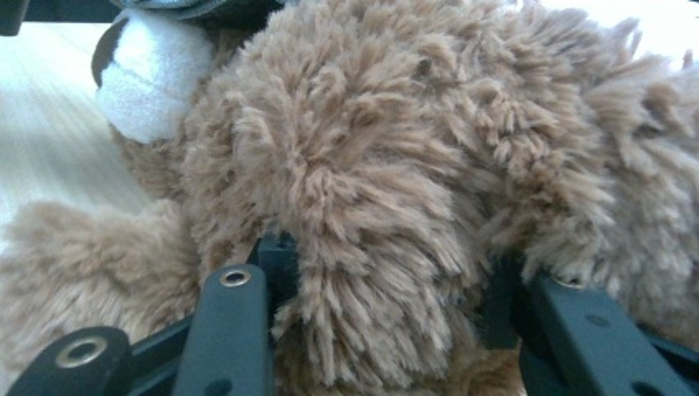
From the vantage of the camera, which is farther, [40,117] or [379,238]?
[40,117]

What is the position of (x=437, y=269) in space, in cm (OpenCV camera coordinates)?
(1.7, 1.4, 7.0)

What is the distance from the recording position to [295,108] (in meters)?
0.077

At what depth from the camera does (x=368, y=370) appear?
0.232 feet

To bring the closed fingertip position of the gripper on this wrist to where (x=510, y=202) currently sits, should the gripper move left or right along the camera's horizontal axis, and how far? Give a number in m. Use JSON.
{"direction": "right", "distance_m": 0.022}

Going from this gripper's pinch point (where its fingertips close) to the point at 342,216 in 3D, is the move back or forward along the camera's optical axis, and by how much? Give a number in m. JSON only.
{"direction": "back", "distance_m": 0.043}

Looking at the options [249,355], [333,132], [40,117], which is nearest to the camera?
[249,355]

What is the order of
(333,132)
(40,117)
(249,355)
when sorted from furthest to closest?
1. (40,117)
2. (333,132)
3. (249,355)

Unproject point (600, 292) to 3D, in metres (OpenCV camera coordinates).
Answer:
(0.045, 0.017, 0.064)

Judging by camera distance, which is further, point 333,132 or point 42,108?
point 42,108

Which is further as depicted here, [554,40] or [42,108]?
[42,108]

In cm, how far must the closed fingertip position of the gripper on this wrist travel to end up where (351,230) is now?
4.4

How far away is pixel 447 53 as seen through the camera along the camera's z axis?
0.071 m

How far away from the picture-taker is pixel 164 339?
61 millimetres

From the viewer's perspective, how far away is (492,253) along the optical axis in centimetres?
7.2

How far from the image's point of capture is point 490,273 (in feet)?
0.237

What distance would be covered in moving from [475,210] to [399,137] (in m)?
0.021

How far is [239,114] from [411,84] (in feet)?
0.130

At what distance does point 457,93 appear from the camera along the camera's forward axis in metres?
0.071

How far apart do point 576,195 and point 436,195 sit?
0.024m

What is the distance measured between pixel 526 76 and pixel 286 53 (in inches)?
2.05

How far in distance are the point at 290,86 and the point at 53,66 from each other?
0.328m

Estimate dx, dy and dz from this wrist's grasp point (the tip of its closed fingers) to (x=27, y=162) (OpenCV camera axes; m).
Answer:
(-0.189, -0.026, 0.087)

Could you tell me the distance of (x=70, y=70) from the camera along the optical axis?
0.295 m

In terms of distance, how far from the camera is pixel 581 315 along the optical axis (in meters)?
0.059

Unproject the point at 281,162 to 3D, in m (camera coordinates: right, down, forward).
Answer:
(-0.014, -0.007, 0.075)

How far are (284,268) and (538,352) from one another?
51 mm
